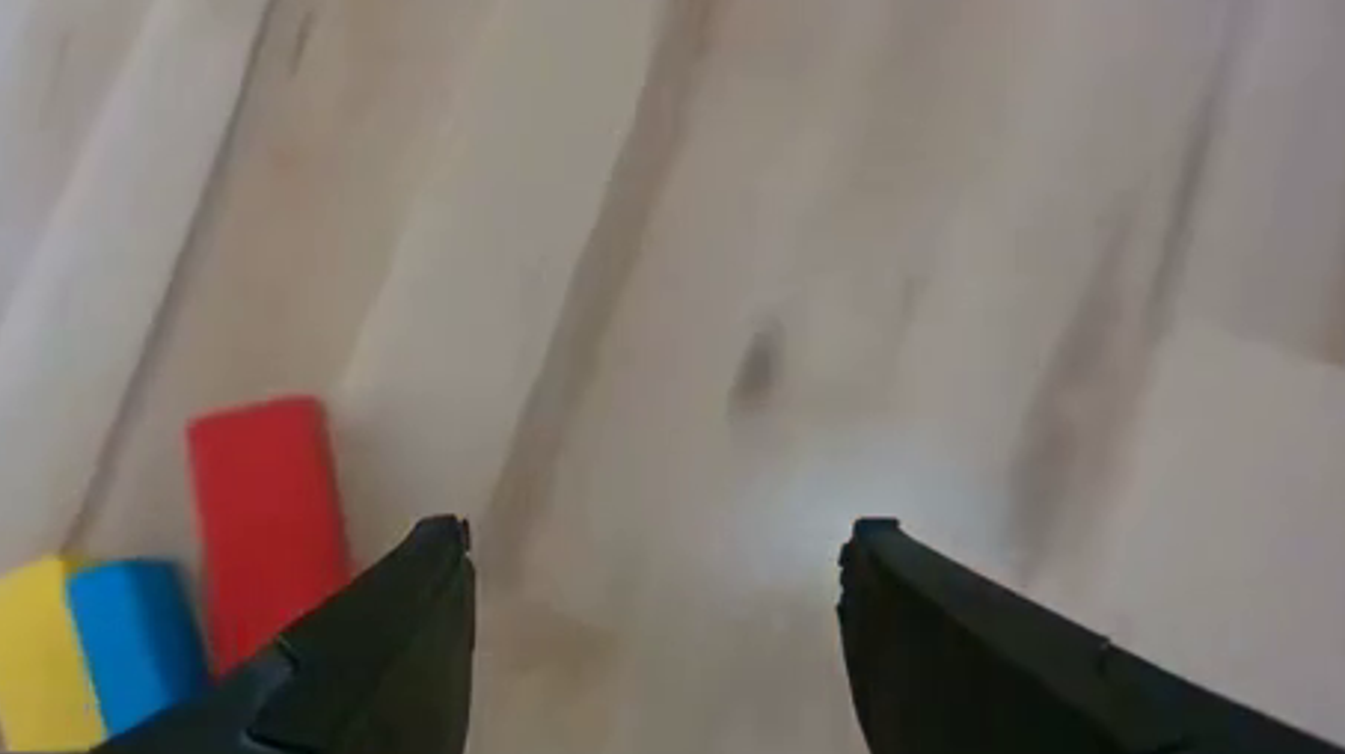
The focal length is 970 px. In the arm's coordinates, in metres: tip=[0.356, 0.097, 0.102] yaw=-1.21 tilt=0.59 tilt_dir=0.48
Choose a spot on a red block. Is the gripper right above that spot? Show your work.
Red block: at (277, 571)
Spot straight below the gripper: (659, 592)
Offset right in the image ≈ -0.082 m
Offset up in the image ≈ 0.004 m
Image right, in the arm's axes = (cos(yaw), sin(yaw)) = (cos(-1.21), sin(-1.21)) = (0.353, -0.936)
Image up, in the arm's axes = (-sin(yaw), cos(yaw)) = (0.936, 0.353)
Move = offset right × image right + offset up × image up = -0.082 × (0.353, -0.936) + 0.004 × (0.936, 0.353) = (-0.025, 0.078) m
Goal = tip + move = (0.356, 0.097) + (-0.025, 0.078) = (0.331, 0.175) m
Length of the move = √((-0.025)² + 0.078²) = 0.082 m
Lined up (within 0.02 m)? 0.082 ≥ 0.02, so no
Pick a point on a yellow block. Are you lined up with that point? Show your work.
Yellow block: at (19, 621)
Spot straight below the gripper: (659, 592)
Offset right in the image ≈ -0.136 m
Offset up in the image ≈ -0.007 m
Image right, in the arm's axes = (cos(yaw), sin(yaw)) = (cos(-1.21), sin(-1.21)) = (0.353, -0.936)
Image up, in the arm's axes = (-sin(yaw), cos(yaw)) = (0.936, 0.353)
Move = offset right × image right + offset up × image up = -0.136 × (0.353, -0.936) + (-0.007) × (0.936, 0.353) = (-0.055, 0.125) m
Goal = tip + move = (0.356, 0.097) + (-0.055, 0.125) = (0.301, 0.222) m
Length of the move = √((-0.055)² + 0.125²) = 0.137 m
Lined up (within 0.02 m)? 0.137 ≥ 0.02, so no
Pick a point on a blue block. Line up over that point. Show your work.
Blue block: at (138, 633)
Spot straight below the gripper: (659, 592)
Offset right in the image ≈ -0.107 m
Offset up in the image ≈ -0.010 m
Image right, in the arm's axes = (cos(yaw), sin(yaw)) = (cos(-1.21), sin(-1.21)) = (0.353, -0.936)
Image up, in the arm's axes = (-sin(yaw), cos(yaw)) = (0.936, 0.353)
Move = offset right × image right + offset up × image up = -0.107 × (0.353, -0.936) + (-0.010) × (0.936, 0.353) = (-0.047, 0.097) m
Goal = tip + move = (0.356, 0.097) + (-0.047, 0.097) = (0.309, 0.194) m
Length of the move = √((-0.047)² + 0.097²) = 0.108 m
Lined up already (within 0.02 m)? 0.108 ≥ 0.02, so no
